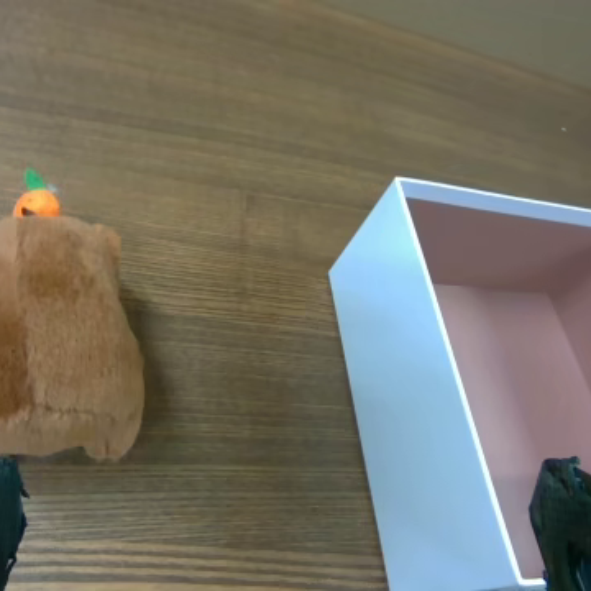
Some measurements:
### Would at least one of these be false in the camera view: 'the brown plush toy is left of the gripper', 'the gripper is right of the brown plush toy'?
no

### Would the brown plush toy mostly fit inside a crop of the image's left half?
yes

